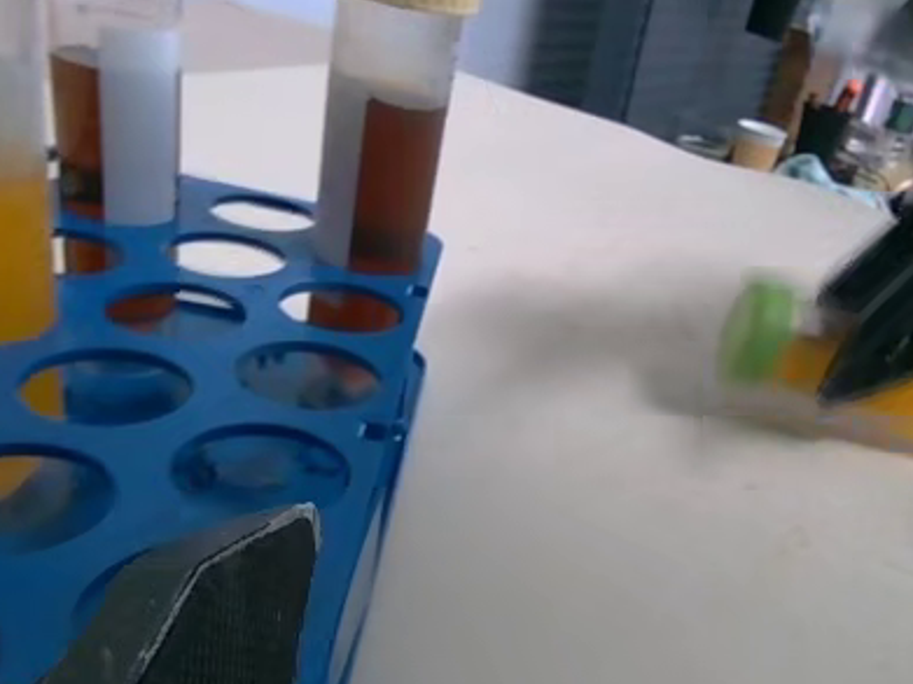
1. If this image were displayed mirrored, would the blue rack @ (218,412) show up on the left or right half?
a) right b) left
a)
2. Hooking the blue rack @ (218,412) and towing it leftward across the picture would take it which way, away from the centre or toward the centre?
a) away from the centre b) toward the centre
a)
